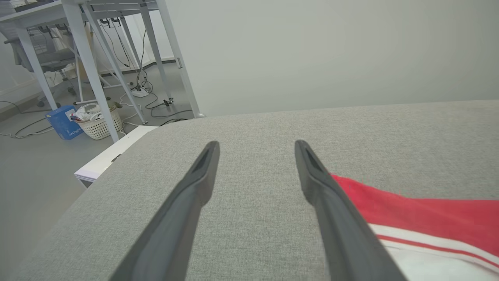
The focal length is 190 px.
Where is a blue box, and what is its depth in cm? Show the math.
Position in the image: (68, 129)
Endpoints: (58, 108), (72, 138)
Apparent span = sqrt((72 - 58)^2 + (138 - 108)^2) = 33 px
Real span ≈ 22.4 cm
Depth = focal length * real span / apparent span = 190 * 22.4 / 33 = 129.0 cm
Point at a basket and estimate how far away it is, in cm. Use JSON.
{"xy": [94, 128], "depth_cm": 120.4}
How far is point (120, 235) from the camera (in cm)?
22.4
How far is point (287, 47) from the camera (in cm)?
55.1
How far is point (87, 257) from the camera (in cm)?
20.7
